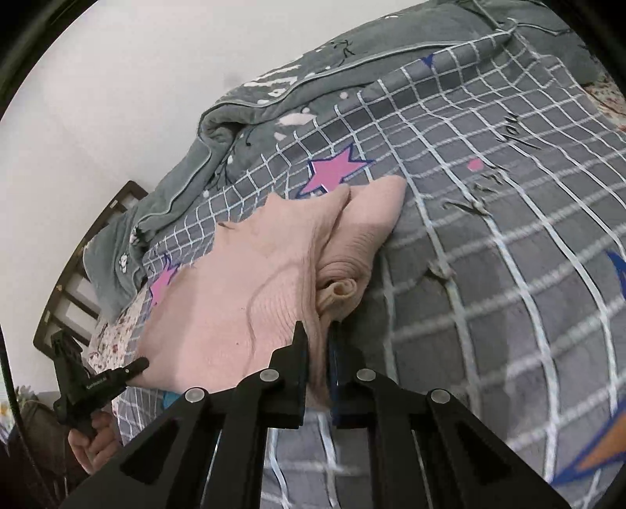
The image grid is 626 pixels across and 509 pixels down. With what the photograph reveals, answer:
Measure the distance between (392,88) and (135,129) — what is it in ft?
3.697

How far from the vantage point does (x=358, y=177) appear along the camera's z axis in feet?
0.927

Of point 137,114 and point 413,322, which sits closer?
point 413,322

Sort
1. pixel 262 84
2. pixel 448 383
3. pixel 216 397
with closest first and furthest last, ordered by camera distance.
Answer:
1. pixel 216 397
2. pixel 448 383
3. pixel 262 84

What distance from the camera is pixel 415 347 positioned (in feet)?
0.399

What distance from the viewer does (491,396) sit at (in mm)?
80

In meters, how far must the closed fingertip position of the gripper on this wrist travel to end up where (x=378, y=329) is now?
0.041

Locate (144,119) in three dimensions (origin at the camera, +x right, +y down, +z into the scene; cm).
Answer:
(-76.6, -65.2, 70.6)

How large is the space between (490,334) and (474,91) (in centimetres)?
37.5

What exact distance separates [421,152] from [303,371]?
251 mm

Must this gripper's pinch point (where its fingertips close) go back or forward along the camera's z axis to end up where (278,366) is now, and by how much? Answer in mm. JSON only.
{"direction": "back", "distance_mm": 43}

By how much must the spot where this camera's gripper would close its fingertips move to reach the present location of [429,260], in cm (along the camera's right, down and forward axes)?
(7.3, -4.1, 1.9)

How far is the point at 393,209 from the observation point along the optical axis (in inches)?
7.22

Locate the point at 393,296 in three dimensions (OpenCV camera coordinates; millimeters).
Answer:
(50, 19, 154)

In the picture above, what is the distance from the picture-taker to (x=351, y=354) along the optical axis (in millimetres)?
93

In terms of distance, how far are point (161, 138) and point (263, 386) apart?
1.173 metres

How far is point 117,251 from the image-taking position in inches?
26.59

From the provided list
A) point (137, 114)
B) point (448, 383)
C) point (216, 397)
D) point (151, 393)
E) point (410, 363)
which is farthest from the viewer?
point (137, 114)

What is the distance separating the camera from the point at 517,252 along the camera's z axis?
0.359ft

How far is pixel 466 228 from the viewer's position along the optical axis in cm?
14.1

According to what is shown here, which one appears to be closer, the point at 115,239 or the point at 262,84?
the point at 262,84

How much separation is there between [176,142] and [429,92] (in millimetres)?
1007

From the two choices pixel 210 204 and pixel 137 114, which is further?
pixel 137 114

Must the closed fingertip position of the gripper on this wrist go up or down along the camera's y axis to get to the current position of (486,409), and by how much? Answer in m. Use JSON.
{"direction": "down", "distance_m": 0.031}

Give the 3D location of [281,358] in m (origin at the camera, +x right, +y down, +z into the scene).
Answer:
(-0.014, 0.037, 0.091)

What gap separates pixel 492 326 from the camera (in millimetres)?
98

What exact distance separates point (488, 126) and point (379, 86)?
0.175 meters
